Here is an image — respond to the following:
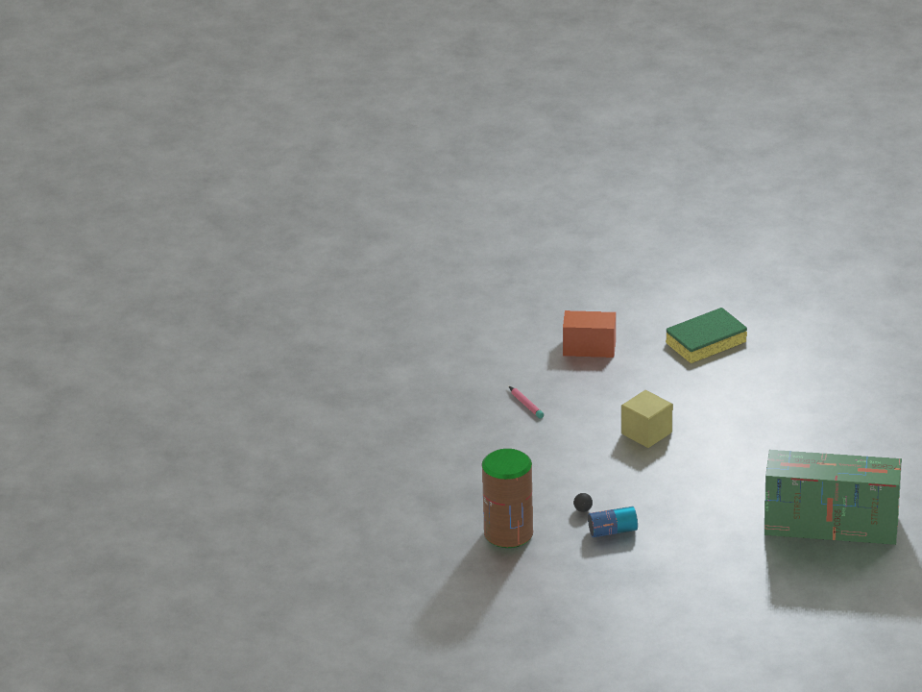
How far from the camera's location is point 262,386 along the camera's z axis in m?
4.959

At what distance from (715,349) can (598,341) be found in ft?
0.552

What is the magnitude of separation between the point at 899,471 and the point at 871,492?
4.8 cm

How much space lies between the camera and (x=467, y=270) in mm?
5192

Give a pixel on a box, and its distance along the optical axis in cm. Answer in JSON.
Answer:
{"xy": [832, 497], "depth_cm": 459.0}

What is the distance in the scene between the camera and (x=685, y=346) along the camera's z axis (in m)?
4.971

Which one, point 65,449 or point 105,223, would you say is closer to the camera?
point 65,449

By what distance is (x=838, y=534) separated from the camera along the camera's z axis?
4623mm

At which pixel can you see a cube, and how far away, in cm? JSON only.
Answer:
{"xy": [646, 418], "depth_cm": 478.4}

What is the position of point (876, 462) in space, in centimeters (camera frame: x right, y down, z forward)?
(54.8, 15.4, 460.4)

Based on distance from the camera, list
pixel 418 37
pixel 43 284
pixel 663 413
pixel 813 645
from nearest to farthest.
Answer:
pixel 813 645 → pixel 663 413 → pixel 43 284 → pixel 418 37

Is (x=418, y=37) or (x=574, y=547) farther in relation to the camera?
(x=418, y=37)

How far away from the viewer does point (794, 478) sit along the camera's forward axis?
4582 millimetres

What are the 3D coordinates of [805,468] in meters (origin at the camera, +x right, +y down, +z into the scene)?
(0.454, 0.161, 4.598)

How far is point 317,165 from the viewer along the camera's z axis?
544.9 cm

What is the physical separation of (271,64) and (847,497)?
154.2 cm

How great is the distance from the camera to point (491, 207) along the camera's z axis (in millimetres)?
5336

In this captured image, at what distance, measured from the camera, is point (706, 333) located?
499.3 centimetres

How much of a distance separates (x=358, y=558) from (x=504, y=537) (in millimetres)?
196
